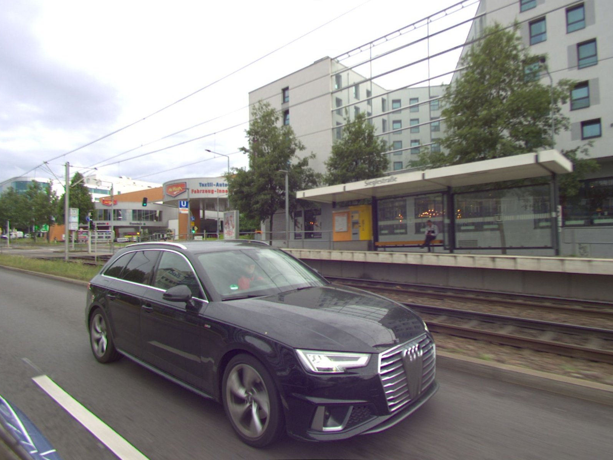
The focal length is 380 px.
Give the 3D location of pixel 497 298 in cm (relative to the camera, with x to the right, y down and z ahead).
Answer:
(535, 185, 1054)

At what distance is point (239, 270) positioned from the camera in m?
5.17

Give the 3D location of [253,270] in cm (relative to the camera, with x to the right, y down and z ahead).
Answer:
(-71, 53, 516)

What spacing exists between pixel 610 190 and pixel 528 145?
9.39m

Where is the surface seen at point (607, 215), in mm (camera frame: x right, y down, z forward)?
(22264, -1073, 27543)

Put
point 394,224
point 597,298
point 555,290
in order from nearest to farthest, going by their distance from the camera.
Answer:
point 597,298 < point 555,290 < point 394,224

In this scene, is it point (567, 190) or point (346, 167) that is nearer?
point (567, 190)

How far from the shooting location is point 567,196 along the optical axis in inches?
876

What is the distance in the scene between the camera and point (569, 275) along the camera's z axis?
10549mm

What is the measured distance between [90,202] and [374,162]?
66.1m

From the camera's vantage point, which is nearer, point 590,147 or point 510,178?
point 510,178

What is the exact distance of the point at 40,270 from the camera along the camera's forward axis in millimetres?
16150

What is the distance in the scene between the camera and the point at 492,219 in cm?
1370

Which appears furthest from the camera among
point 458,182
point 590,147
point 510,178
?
point 590,147

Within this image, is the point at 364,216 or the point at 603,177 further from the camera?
the point at 603,177

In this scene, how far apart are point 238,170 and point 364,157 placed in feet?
52.3

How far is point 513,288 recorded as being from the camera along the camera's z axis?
1158 cm

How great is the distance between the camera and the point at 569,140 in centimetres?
2734

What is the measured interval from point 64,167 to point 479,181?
30596 millimetres

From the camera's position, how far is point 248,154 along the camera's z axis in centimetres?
4378

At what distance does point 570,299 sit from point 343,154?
25433 mm

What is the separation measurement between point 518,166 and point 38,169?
1341 inches

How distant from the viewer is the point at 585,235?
1110 inches
